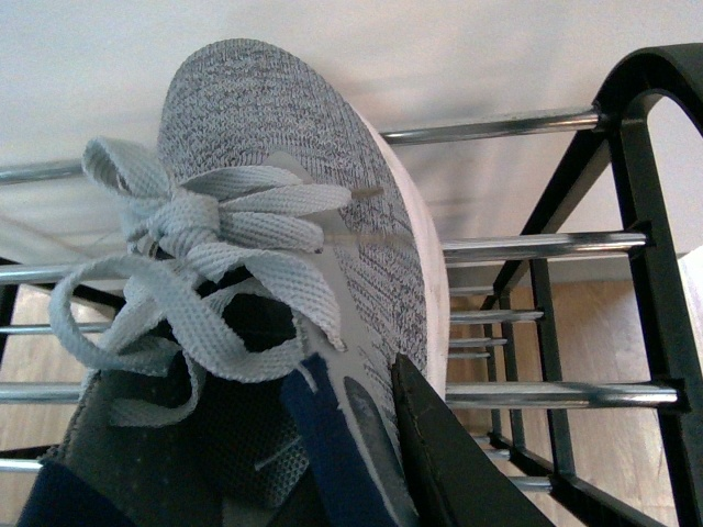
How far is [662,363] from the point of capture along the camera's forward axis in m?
0.164

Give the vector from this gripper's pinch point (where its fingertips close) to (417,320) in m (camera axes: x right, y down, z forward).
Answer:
(0.009, -0.009, 0.011)

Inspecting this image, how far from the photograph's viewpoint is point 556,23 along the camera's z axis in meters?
0.215

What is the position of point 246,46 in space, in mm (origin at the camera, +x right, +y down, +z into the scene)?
(-37, -79, 154)

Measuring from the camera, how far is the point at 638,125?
186 mm

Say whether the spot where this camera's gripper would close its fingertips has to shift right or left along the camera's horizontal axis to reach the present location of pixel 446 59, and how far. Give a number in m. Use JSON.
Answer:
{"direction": "right", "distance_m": 0.043}

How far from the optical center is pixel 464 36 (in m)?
0.220

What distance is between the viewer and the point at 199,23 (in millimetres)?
205

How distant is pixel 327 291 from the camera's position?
7.5 cm

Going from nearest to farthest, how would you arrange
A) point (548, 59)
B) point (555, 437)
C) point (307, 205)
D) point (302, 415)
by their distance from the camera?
point (302, 415)
point (307, 205)
point (548, 59)
point (555, 437)

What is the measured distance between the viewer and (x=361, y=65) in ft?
0.764

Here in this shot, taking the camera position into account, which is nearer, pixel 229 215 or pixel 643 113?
pixel 229 215

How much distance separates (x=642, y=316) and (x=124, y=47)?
0.270m

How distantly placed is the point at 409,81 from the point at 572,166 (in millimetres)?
101

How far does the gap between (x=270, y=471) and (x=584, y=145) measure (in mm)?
213

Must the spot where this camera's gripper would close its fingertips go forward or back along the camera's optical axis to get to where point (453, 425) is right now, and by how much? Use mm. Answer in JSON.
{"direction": "back", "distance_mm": 28}

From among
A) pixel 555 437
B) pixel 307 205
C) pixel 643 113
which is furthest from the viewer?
pixel 555 437

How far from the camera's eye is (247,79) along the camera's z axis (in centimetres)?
14.4

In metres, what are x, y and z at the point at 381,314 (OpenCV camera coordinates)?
(0.007, 0.011, 0.101)

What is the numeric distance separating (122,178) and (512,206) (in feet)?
1.244

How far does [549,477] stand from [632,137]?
0.829 feet

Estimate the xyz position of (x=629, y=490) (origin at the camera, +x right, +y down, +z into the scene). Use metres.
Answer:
(0.377, 0.301, 0.588)

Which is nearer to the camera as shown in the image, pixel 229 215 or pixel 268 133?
pixel 229 215

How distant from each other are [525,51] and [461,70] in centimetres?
3.4

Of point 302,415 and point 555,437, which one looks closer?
point 302,415

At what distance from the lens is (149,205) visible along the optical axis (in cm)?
8.0

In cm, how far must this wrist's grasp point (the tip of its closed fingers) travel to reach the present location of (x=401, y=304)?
1.7
